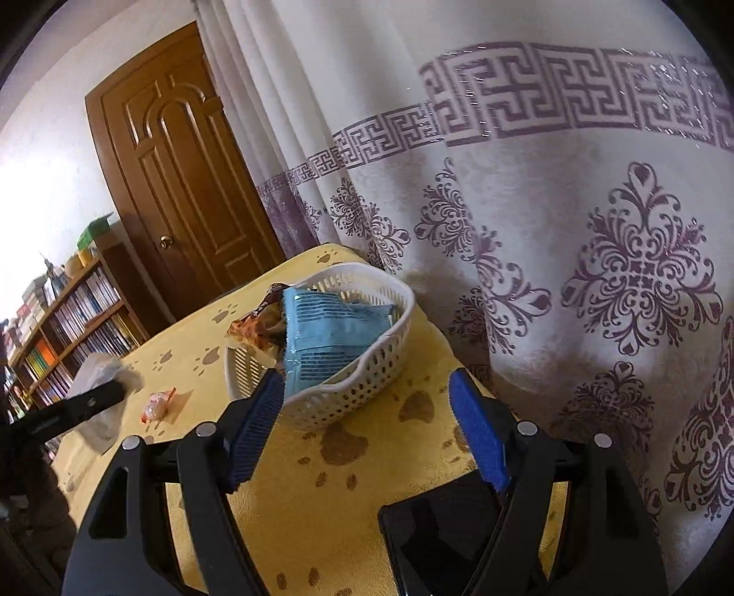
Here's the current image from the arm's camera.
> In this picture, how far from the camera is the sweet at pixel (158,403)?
29.7 cm
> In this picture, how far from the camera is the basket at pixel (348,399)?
19.9 cm
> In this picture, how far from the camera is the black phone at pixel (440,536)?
11.1 cm
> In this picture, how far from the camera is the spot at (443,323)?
40.0 cm
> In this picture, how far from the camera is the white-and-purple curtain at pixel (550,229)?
12.3 cm
